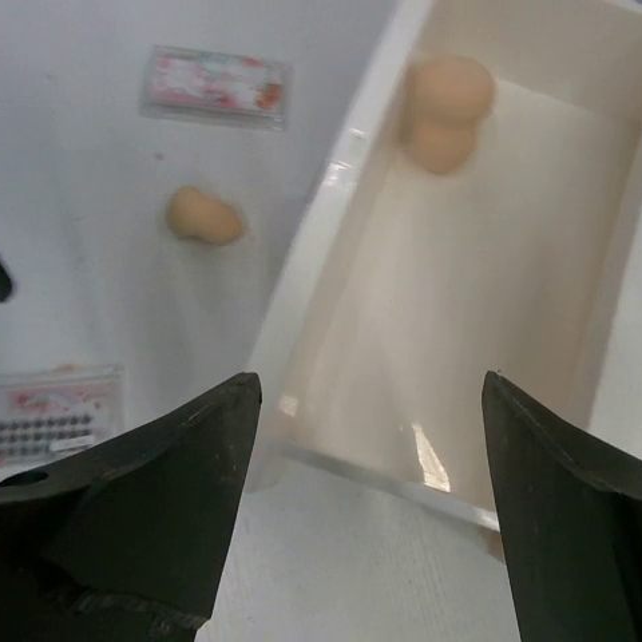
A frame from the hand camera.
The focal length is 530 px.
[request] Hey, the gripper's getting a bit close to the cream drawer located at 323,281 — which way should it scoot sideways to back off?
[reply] Right.
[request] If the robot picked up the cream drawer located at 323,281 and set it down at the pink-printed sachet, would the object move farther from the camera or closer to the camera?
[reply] Farther.
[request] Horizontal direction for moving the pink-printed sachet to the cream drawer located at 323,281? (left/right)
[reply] Right.
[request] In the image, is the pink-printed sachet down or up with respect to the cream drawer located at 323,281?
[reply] Up.
